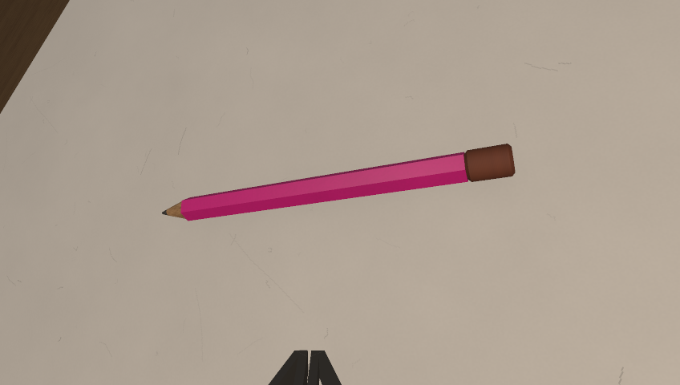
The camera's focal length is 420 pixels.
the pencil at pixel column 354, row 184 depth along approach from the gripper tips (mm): 34
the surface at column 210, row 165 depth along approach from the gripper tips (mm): 75
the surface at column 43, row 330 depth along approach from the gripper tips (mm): 61
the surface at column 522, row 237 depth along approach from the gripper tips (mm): 13
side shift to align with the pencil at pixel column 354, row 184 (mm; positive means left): -14
